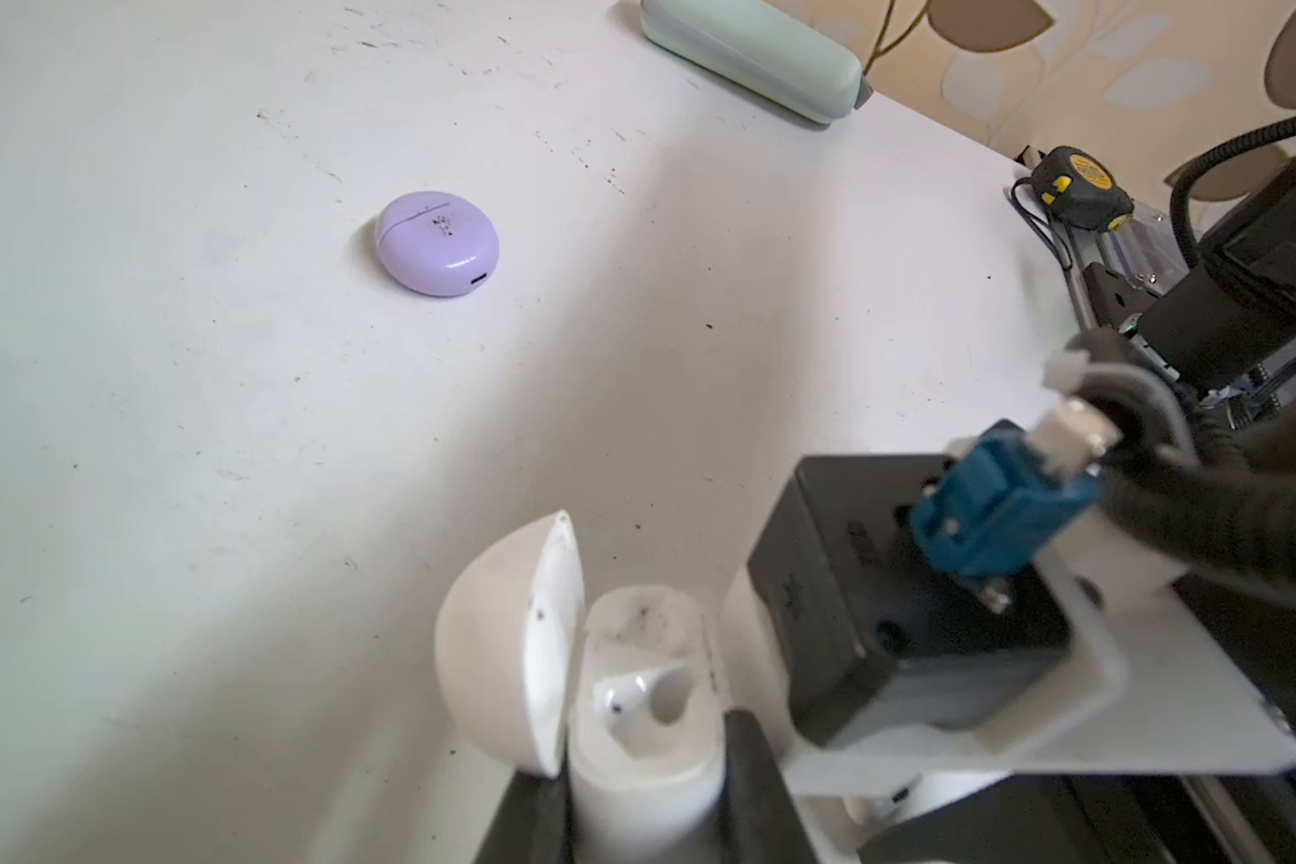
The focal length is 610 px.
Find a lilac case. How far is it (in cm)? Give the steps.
Pixel: (434, 230)
Opposite edges: (376, 237), (498, 250)
Size in pixels = √((498 - 376)² + (250 - 237)²) = 123 px
Physical size ≈ 4.8 cm
Depth = focal length × physical size / size in pixels = 610 × 4.8 / 123 = 23.8 cm
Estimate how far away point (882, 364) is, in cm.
32.6
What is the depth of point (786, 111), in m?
0.487
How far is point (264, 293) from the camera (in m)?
0.231
